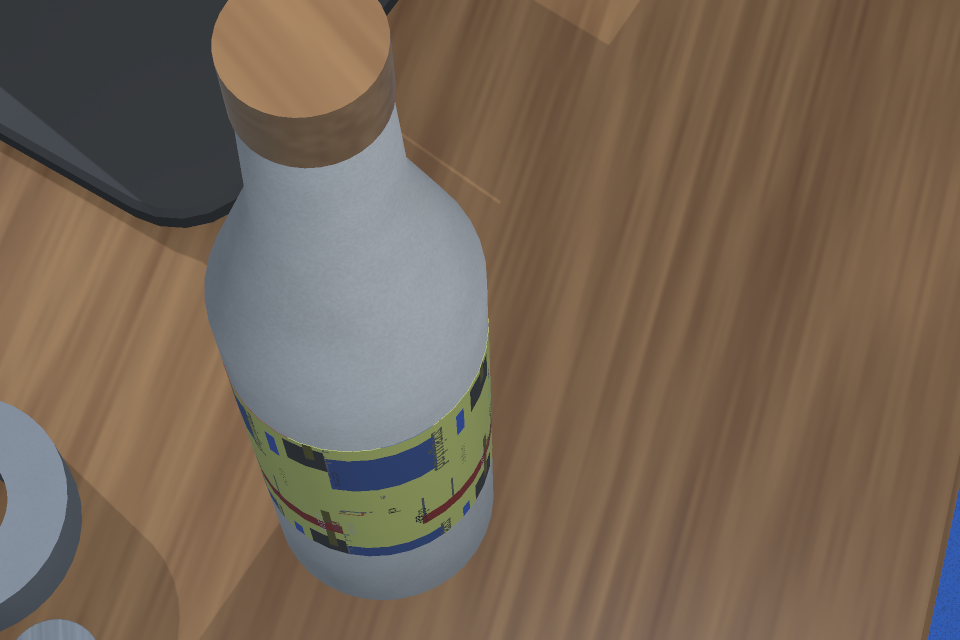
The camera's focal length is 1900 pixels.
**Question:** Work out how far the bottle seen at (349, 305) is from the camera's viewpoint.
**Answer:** 36.9 centimetres.

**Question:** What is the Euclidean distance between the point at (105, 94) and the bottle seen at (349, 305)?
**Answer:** 23.1 centimetres.

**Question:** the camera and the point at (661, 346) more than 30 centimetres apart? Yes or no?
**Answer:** Yes.

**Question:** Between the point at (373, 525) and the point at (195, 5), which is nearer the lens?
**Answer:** The point at (373, 525).

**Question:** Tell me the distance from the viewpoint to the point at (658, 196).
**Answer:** 56.6 centimetres.

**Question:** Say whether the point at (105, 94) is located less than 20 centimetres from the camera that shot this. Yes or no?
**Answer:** No.

